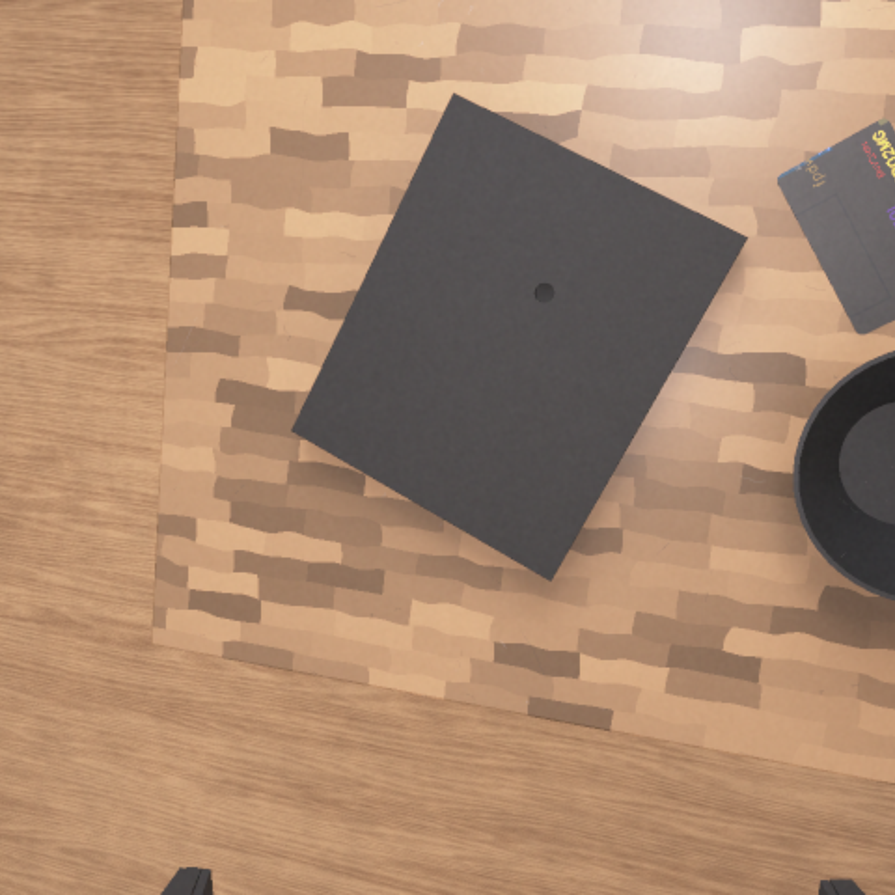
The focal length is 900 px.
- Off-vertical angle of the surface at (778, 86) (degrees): 90
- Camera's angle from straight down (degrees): 15
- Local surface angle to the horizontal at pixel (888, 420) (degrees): 0
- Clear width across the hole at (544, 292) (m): 0.010
